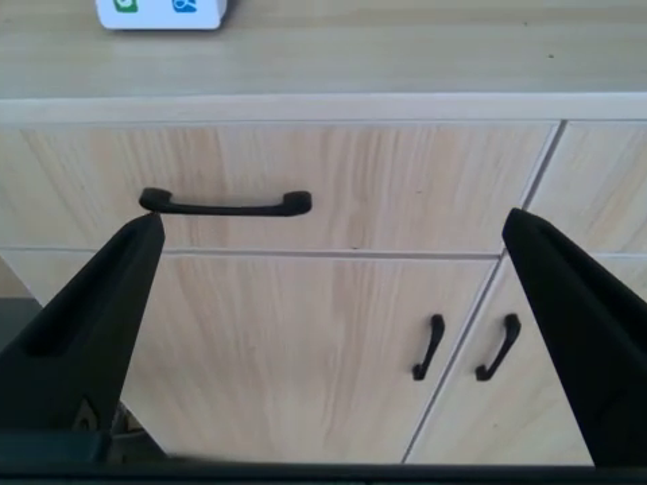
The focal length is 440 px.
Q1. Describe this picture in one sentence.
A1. A robot gripper's two black fingers are in front of a pale wood-grain cabinet with black handles, with part of a white object on its top.

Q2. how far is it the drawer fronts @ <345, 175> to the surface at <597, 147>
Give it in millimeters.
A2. The segment joining the drawer fronts @ <345, 175> and the surface at <597, 147> has a length of 187 mm.

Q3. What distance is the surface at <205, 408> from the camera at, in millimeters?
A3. The surface at <205, 408> has a depth from the camera of 719 mm.

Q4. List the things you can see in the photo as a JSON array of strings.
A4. ["wooden cabinet", "drawer", "cabinet doors", "black handles", "black gripper fingers", "white object with green and blue markings"]

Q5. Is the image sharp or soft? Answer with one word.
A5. Soft

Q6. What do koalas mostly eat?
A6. Eucalyptus leaves

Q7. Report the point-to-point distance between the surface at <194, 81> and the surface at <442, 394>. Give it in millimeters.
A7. Straight-line distance, the surface at <194, 81> to the surface at <442, 394>: 534 mm.

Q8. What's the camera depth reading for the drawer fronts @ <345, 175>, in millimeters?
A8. Relative to the camera, the drawer fronts @ <345, 175> sits at a depth of 334 mm.

